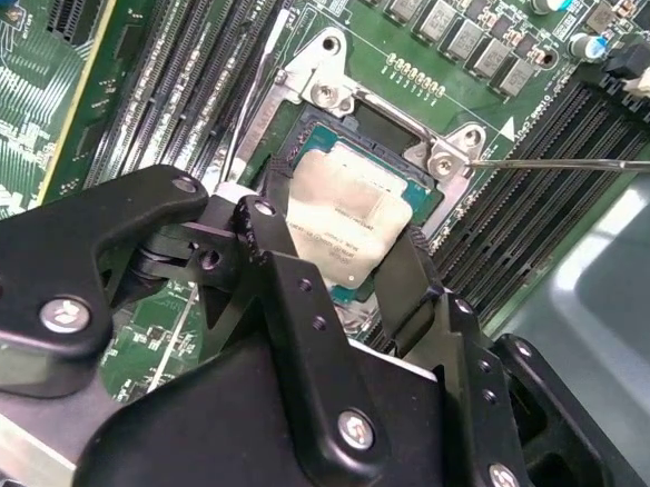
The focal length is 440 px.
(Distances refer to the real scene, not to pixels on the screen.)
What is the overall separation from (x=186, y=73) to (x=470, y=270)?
12.5 centimetres

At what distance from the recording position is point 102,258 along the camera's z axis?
0.256 ft

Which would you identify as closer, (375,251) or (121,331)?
(375,251)

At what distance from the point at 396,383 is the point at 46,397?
60mm

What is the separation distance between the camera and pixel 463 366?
9.4 centimetres

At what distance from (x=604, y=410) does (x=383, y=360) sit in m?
0.09

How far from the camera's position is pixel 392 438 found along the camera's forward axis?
7.5cm

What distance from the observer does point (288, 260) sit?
0.310ft

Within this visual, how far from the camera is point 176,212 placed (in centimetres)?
9.9

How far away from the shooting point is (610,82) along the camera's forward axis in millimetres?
134

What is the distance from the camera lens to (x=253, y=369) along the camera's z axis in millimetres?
74

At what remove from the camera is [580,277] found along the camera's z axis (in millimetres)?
172

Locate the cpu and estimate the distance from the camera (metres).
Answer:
(347, 210), 0.150 metres

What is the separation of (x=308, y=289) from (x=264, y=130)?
7.3cm

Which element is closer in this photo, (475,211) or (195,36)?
(195,36)

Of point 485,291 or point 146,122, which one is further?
point 485,291

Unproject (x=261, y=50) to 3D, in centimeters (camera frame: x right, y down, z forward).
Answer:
(-2.0, -5.9, 13.3)

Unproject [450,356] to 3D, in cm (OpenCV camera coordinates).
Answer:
(2.8, 2.5, 10.0)
